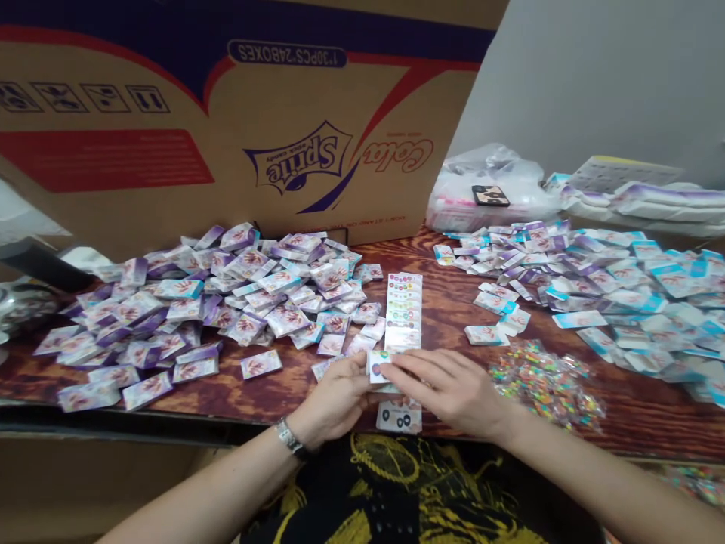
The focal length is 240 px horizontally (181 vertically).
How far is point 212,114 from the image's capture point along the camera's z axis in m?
0.306

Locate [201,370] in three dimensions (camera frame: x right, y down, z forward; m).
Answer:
(-0.261, 0.211, 0.382)

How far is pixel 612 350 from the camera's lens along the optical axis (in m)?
0.461

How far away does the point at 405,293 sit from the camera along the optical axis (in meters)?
0.507

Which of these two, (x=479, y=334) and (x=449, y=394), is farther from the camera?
(x=479, y=334)

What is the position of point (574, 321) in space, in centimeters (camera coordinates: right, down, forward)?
(45.9, 14.3, 51.1)

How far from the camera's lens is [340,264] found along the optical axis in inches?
19.04

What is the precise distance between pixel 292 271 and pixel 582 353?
59.9 centimetres

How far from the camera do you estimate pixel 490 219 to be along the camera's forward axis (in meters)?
0.667

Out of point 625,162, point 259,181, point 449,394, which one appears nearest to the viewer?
point 449,394

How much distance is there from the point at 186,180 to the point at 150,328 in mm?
314

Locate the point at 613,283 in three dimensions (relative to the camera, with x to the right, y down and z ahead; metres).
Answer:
(0.536, 0.031, 0.503)

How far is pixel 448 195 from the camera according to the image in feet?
2.111

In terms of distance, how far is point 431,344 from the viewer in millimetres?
458

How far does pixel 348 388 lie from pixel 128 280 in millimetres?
416

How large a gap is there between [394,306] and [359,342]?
0.389 feet

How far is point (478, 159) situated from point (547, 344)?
0.738 m

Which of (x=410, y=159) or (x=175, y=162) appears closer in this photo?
(x=175, y=162)

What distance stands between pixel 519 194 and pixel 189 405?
0.919m

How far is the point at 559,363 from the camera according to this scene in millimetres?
439

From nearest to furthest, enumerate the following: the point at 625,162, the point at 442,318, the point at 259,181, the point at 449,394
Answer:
the point at 449,394, the point at 259,181, the point at 442,318, the point at 625,162

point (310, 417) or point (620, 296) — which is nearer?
point (310, 417)

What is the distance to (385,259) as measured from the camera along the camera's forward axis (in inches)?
24.65
